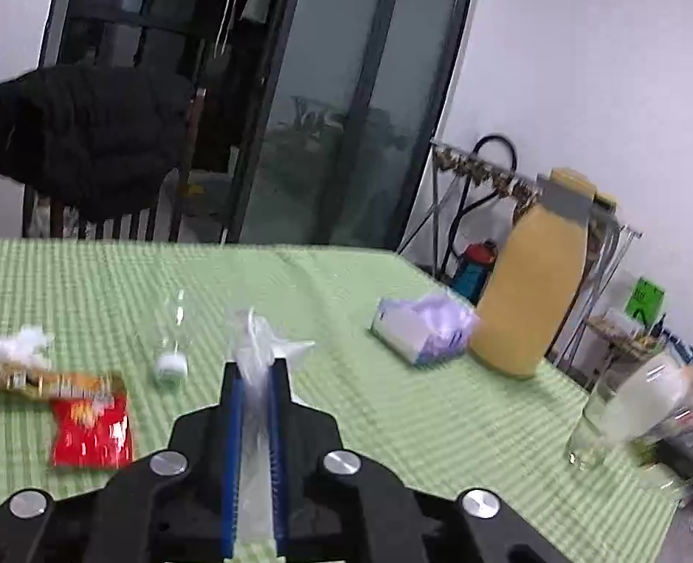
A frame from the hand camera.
<question>Distance of the red snack wrapper at pixel 91,429 from the lens? A rough figure will do.</question>
<answer>30 cm.</answer>
<question>how far away is the point at 221,311 from the camera in this shot
A rough figure will do.</question>
<answer>57 cm.</answer>
<question>Between the crumpled white tissue at pixel 12,345 and the red snack wrapper at pixel 91,429, how far is it? A rough figure will do.</question>
<answer>14 cm.</answer>
<question>What depth does the camera see the point at 21,168 at? A rough figure will do.</question>
<answer>86 cm.</answer>
<question>The tall yellow thermos jug at pixel 534,274: more than 160 cm from the lens or not? Answer yes or no.</question>
<answer>No.</answer>
<question>Say the depth of the crumpled white tissue at pixel 12,345. A rough figure will do.</question>
<answer>34 cm.</answer>
<question>Which one is deeper in the image, the point at 88,52 or the orange-and-gold wrapper at pixel 51,381?</question>
<answer>The point at 88,52.</answer>
<question>If I drew a straight line from the tall yellow thermos jug at pixel 534,274 to the orange-and-gold wrapper at pixel 51,381, how long would it be? A rough figure will do.</question>
<answer>62 cm.</answer>
